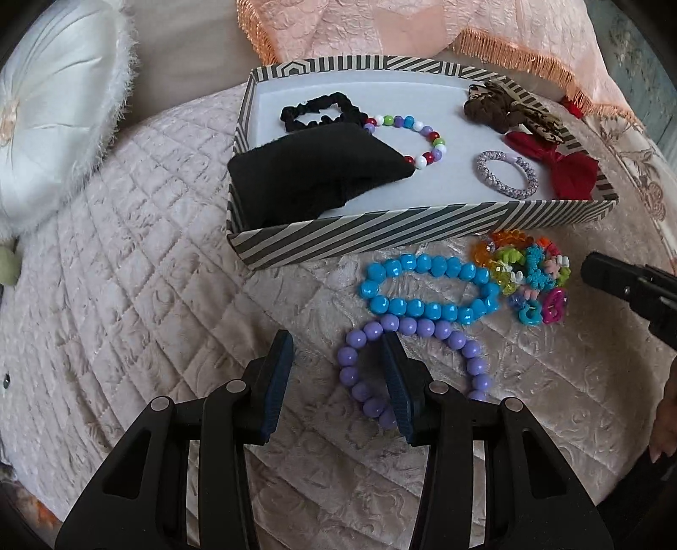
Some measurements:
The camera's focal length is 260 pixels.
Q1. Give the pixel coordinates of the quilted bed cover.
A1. (127, 296)

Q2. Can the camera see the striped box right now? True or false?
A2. true

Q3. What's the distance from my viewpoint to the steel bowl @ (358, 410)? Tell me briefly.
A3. I don't see any steel bowl in this image.

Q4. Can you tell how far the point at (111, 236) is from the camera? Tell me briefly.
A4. Around 16 centimeters.

